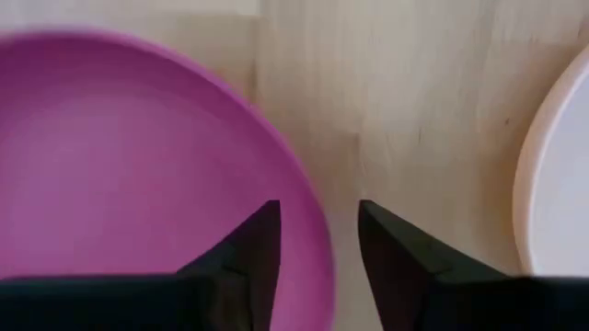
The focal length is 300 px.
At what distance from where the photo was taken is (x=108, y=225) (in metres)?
0.130

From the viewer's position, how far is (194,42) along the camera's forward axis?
12.2 centimetres

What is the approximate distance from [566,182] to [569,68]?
46mm

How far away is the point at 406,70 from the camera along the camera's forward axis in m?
0.119

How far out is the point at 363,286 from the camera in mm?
139

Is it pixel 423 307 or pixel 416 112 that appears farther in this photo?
pixel 416 112

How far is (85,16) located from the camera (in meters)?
0.122

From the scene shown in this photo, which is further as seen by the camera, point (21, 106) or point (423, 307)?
point (21, 106)

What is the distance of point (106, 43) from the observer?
0.382ft

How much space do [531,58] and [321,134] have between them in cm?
8.6

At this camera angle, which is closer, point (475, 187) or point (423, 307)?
point (423, 307)

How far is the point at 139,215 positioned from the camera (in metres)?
0.128

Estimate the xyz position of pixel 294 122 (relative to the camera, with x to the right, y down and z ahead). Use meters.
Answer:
(0.000, -0.018, 0.126)

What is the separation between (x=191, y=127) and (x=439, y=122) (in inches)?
3.93

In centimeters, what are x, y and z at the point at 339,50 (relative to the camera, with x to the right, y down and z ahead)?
(1.8, -4.6, 11.9)

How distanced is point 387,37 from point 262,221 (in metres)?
0.087

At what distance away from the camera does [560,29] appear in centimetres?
11.4

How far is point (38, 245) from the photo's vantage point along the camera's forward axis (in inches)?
5.18

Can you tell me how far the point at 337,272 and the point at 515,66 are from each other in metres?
0.113

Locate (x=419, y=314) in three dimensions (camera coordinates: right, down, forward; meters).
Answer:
(0.028, 0.034, 0.068)
